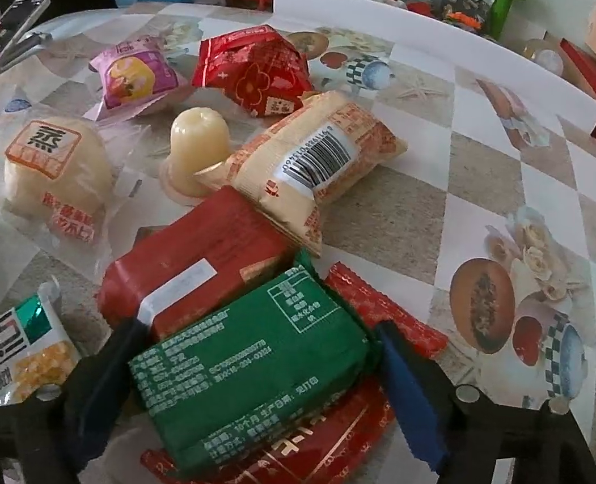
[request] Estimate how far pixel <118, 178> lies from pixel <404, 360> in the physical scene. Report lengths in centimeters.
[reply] Just about 16.6 centimeters.
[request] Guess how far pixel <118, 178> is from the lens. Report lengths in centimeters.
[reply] Pixel <118, 178> sits about 17.2 centimeters away.
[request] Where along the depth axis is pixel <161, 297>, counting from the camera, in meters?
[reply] Depth: 0.112 meters.
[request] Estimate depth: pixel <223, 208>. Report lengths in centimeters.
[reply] Estimated at 13.6 centimeters.
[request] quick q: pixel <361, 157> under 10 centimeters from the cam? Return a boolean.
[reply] false
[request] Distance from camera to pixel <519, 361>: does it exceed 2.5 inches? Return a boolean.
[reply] true
